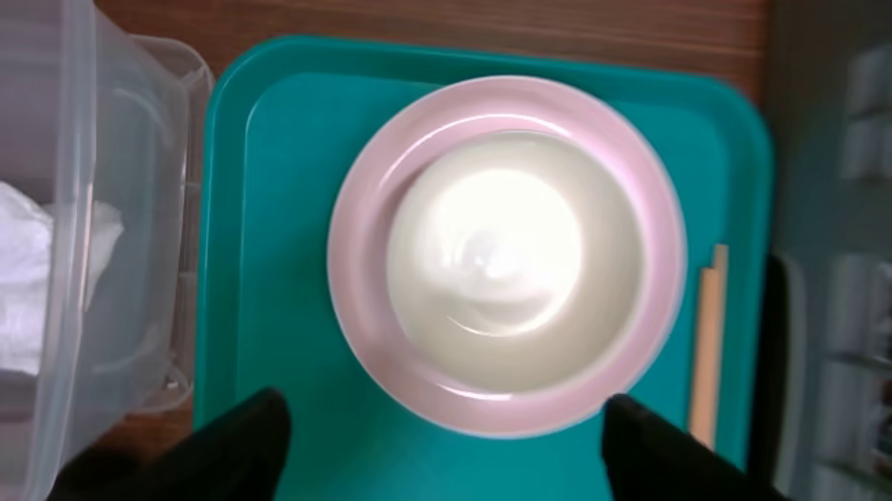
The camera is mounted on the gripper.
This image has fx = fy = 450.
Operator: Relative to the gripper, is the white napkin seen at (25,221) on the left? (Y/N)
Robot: Y
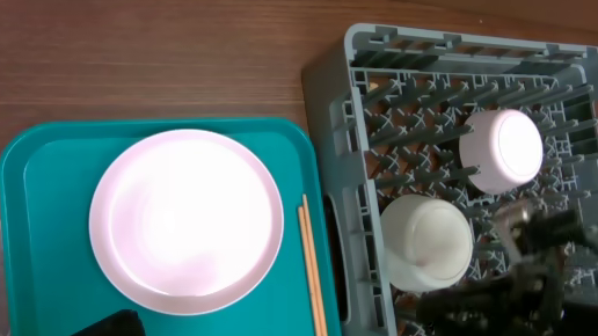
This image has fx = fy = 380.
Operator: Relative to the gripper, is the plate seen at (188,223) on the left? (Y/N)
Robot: Y
